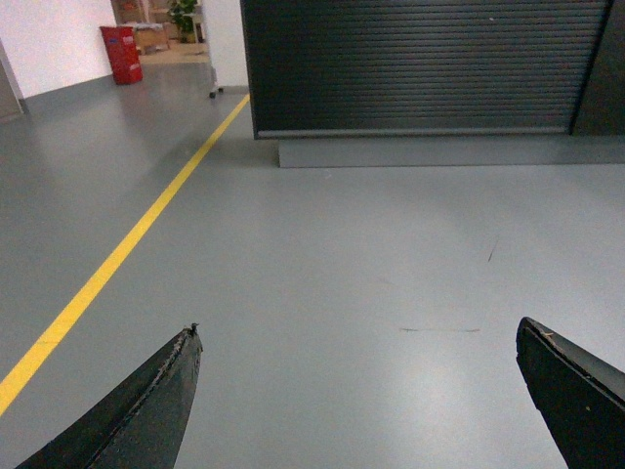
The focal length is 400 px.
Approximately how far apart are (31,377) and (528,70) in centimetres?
177.1

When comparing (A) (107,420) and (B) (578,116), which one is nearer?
(A) (107,420)

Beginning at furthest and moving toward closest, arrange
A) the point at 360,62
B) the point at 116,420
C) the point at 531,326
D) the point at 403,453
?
the point at 360,62 → the point at 403,453 → the point at 531,326 → the point at 116,420

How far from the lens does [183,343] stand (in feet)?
0.296

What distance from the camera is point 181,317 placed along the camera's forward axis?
0.946m

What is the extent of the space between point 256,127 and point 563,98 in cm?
119.9

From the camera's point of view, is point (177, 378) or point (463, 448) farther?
point (463, 448)

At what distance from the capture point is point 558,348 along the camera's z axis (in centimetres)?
8.4

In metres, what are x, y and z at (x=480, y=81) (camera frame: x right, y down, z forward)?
(0.595, -0.612, 1.475)

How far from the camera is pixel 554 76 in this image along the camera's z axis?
1.472 m

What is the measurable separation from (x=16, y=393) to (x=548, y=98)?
6.091ft

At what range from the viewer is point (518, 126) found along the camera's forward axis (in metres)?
1.562

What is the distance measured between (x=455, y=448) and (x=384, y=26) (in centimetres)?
132.1

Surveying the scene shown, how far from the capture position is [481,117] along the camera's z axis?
1.541 meters

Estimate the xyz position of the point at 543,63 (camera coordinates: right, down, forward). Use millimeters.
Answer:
(815, -670, 1447)

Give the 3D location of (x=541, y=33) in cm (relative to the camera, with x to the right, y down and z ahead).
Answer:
(78.0, -75.1, 139.5)

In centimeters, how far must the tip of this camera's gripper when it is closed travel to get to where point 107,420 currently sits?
5.7

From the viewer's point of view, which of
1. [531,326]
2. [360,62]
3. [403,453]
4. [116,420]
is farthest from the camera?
[360,62]

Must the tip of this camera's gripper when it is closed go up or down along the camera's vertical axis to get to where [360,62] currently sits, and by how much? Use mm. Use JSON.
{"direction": "up", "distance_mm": 688}

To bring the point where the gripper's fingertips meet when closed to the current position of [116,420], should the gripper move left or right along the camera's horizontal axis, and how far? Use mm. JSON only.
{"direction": "left", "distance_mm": 45}

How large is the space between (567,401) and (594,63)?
5.892 feet

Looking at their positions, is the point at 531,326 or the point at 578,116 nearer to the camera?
the point at 531,326

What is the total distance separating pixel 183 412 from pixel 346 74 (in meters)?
1.523

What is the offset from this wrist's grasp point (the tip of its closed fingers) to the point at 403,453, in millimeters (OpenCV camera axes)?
(124, 324, 544)

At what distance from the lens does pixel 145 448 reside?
0.247 ft

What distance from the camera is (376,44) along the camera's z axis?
1.404 metres

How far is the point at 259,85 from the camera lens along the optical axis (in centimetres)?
148.3
